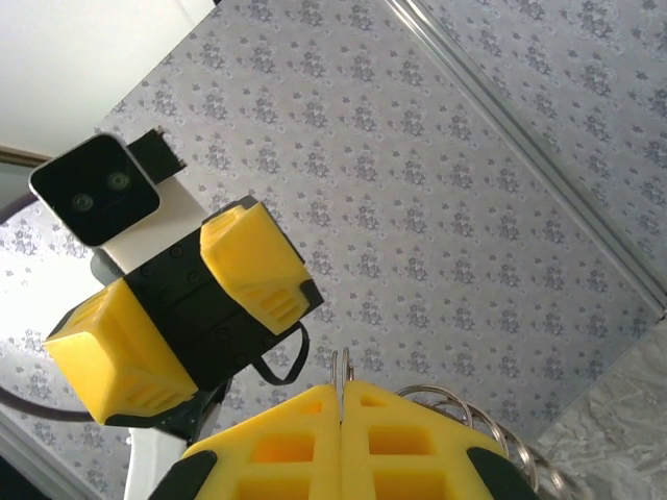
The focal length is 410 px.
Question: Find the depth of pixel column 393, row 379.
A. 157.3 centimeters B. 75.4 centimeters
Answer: B

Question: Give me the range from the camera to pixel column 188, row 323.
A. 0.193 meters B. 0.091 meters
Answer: A

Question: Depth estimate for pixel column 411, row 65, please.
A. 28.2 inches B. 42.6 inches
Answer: A

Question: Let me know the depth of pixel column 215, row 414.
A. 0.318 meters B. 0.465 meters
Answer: A

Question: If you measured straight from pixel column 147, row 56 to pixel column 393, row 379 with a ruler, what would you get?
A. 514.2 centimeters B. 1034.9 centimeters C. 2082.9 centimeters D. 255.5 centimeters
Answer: D

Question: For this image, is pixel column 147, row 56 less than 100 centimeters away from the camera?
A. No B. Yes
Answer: A

